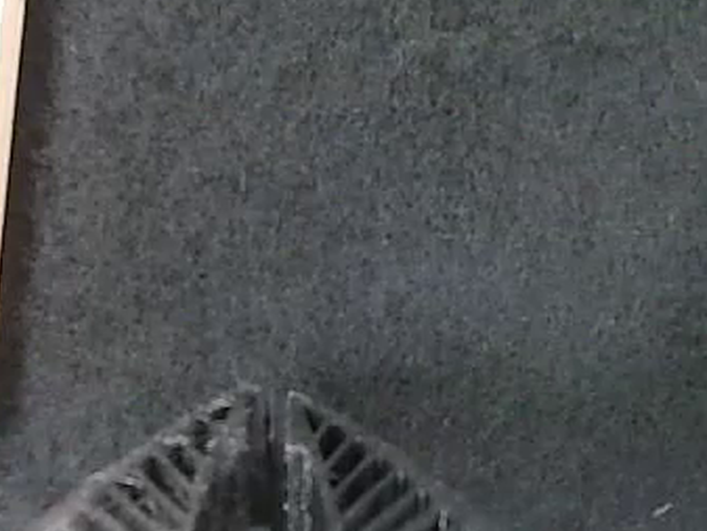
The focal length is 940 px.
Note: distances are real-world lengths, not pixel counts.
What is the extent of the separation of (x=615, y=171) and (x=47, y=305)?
0.102 m

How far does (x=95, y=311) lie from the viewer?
0.546 feet

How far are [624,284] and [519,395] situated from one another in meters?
0.026

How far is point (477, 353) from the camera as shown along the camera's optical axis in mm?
161

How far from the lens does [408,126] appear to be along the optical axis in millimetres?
165

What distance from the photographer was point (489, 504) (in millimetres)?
159

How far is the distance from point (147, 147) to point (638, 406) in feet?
0.315

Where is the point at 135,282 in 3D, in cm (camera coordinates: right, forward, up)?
(-3.8, 16.6, -0.3)

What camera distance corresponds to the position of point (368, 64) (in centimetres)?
16.6

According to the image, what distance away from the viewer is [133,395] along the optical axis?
0.165 m

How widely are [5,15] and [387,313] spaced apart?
8.5 centimetres

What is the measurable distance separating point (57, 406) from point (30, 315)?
1.7cm

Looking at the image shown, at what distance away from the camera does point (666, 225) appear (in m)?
0.161

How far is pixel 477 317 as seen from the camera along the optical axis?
161 millimetres

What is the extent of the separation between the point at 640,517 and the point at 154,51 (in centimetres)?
11.6

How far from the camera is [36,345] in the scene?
167 mm

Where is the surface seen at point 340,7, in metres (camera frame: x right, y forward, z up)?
(-0.002, 0.166, 0.045)

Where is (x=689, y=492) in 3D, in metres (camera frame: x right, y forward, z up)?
(0.056, 0.158, -0.038)
